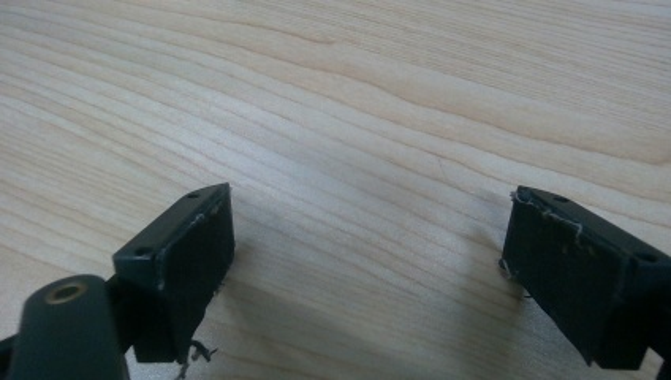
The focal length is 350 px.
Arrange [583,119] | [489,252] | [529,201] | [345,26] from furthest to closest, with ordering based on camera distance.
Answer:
[345,26] > [583,119] > [489,252] > [529,201]

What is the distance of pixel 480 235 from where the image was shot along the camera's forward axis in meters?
0.11

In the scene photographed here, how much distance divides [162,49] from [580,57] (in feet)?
0.58

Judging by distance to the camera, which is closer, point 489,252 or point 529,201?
point 529,201

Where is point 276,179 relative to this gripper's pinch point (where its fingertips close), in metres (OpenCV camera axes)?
(-0.029, -0.010, 0.005)

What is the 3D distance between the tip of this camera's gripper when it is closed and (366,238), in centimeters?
1.0

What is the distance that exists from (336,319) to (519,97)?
10.9 centimetres

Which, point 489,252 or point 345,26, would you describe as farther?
point 345,26

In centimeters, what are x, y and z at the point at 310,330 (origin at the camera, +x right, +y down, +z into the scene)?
(-0.7, 4.0, 9.7)

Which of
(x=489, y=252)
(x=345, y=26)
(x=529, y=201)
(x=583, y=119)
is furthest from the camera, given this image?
(x=345, y=26)

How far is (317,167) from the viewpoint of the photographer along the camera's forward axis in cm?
12.0

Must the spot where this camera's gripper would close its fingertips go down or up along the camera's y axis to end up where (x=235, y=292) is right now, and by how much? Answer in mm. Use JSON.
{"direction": "down", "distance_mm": 24}

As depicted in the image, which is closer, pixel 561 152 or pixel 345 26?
pixel 561 152

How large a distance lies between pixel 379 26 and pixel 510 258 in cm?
11.1

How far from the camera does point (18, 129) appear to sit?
12.5 centimetres

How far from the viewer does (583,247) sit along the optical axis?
0.07 meters

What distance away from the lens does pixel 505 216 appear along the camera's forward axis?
113 mm

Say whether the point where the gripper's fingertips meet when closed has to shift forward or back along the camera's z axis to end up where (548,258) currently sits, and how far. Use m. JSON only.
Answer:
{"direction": "back", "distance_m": 0.037}

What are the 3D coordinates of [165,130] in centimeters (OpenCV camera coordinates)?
(-6.2, -2.2, 12.6)

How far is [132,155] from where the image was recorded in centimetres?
12.1

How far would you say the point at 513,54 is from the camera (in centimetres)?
14.4

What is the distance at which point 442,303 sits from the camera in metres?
0.10

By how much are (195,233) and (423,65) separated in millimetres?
113

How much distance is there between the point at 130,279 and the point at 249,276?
4.5cm

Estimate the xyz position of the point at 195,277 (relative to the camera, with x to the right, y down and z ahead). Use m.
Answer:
(-0.029, 0.018, 0.071)

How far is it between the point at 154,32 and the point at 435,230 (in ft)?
0.47

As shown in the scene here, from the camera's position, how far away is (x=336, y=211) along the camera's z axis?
113 mm
